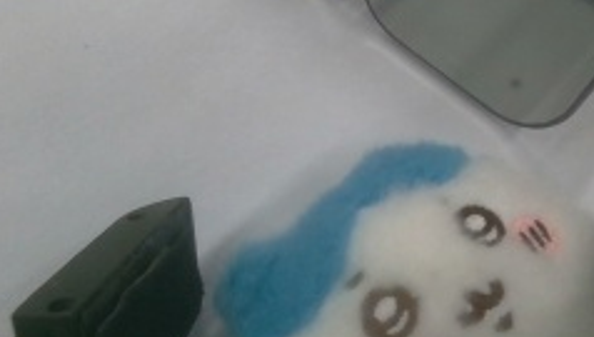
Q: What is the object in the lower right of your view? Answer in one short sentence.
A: It is a fuzzy plush toy with a face.
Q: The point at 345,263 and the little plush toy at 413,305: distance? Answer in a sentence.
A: The point at 345,263 and the little plush toy at 413,305 sit about 12 mm from each other.
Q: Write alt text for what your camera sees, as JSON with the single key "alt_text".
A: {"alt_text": "A fuzzy toy with a face lies on a plain surface, with a dark angular piece at the lower left and a grey round-cornered object at the upper right."}
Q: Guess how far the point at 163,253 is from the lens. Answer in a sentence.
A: The camera depth at the point at 163,253 is 80 mm.
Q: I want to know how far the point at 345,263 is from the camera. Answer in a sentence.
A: Measured from the camera, the point at 345,263 is 84 mm away.
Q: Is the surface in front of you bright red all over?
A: No, it's whitish-grey.
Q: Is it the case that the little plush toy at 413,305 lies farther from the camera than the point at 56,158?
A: no
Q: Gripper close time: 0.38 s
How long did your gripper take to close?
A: 0.38 s
